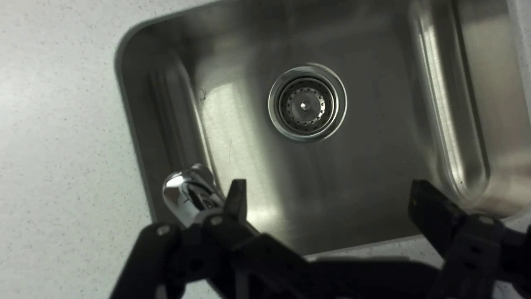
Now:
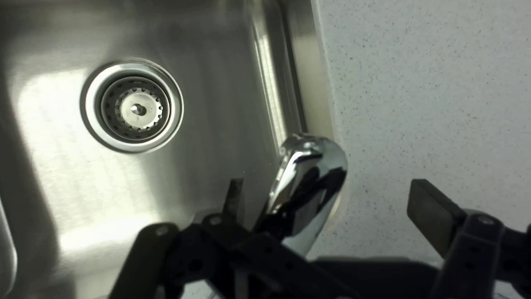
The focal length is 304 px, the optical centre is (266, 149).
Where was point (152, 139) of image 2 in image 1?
[318, 132]
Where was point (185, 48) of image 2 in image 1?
[348, 48]
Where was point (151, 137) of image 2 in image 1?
[318, 130]
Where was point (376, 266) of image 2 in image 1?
on the gripper
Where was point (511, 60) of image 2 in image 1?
out of view
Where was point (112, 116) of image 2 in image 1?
[284, 112]
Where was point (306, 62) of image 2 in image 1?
[486, 49]
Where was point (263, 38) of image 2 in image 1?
[428, 29]
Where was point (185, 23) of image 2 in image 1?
[350, 26]
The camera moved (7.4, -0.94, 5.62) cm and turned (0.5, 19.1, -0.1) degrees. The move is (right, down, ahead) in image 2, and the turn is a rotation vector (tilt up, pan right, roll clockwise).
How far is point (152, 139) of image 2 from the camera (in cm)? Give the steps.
Same point in image 1: (318, 132)
Lens distortion: small
With the camera's turn undone = (318, 132) rotated by (-0.5, -19.1, 0.1) degrees = (216, 135)
Shift in x = 216 - 152 = 64 px
Pixels from centre = 216 - 266 = -50 px
Depth = (focal length * move right - pixels from centre * move ahead) / shift = (304 * 7.4 - (-50) * 5.62) / 64 = (2249.6 - (-281)) / 64 = 2530.6 / 64 = 39.5 cm
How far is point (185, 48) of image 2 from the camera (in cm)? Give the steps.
Same point in image 1: (348, 48)
Lens distortion: small
With the camera's turn undone = (348, 48) rotated by (-0.5, -19.1, 0.1) degrees = (245, 54)
Shift in x = 245 - 185 = 60 px
Pixels from centre = 245 - 266 = -21 px
Depth = (focal length * move right - pixels from centre * move ahead) / shift = (304 * 7.4 - (-21) * 5.62) / 60 = (2249.6 - (-118.02)) / 60 = 2367.62 / 60 = 39.5 cm
